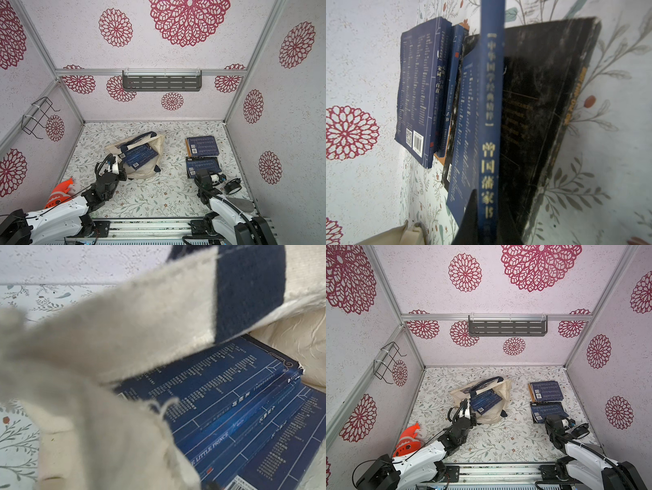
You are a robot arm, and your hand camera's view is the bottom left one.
Pixel [284, 437] and pixel [239, 311]: which one is nearer to the camera? Answer in a sentence.
From the camera's viewpoint, the closer of pixel [284, 437] and pixel [239, 311] is pixel [239, 311].
Am I right that pixel [30, 250] is closer to the camera than pixel [248, 388], or not? Yes or no?
no
At what distance from the camera does pixel [269, 269] appear? Report lengths in centimetres. Answer in a sentence.
The distance from the camera to pixel [269, 269] is 8.4 centimetres.
How much distance separates the camera from pixel [20, 474]? Report lengths in centimetres. Answer in a sentence.
The distance between the camera and pixel [20, 474] comes out to 28.9 centimetres.
